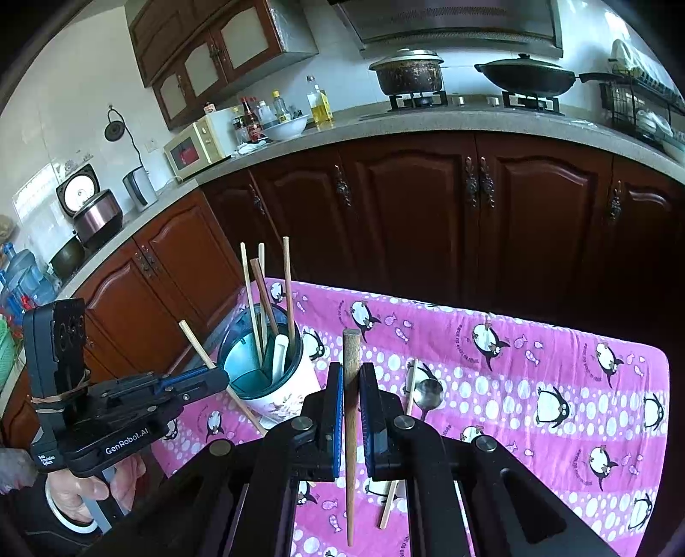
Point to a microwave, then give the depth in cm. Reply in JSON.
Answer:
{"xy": [192, 148], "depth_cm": 110.4}

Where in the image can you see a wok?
(530, 77)

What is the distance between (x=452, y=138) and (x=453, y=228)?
10.86 inches

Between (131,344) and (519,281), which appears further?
(131,344)

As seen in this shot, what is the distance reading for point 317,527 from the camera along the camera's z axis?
9.08 inches

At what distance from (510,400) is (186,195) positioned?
136.8cm

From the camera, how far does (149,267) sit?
92.3cm

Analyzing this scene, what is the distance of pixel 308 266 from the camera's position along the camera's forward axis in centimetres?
114.6

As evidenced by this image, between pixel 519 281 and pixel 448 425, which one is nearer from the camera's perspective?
pixel 448 425

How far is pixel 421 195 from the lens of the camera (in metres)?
0.695

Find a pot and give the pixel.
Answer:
(408, 73)

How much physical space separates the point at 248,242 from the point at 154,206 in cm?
50.8

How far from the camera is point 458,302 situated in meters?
0.907

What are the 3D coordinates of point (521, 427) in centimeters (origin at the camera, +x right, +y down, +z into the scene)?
(22.1, 15.4, 25.0)

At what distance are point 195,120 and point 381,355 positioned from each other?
1.866 metres

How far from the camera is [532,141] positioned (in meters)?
0.425

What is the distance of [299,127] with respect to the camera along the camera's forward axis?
77.9 centimetres

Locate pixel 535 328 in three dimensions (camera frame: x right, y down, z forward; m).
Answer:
(0.256, 0.032, 0.289)

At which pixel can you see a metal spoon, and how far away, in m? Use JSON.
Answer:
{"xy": [427, 391], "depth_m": 0.329}

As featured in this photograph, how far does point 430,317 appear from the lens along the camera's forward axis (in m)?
0.364

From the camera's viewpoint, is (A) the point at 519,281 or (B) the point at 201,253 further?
(B) the point at 201,253

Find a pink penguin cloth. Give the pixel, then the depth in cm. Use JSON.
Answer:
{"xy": [557, 385], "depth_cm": 25.0}

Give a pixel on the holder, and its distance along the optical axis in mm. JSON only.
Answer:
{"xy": [278, 394], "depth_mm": 275}
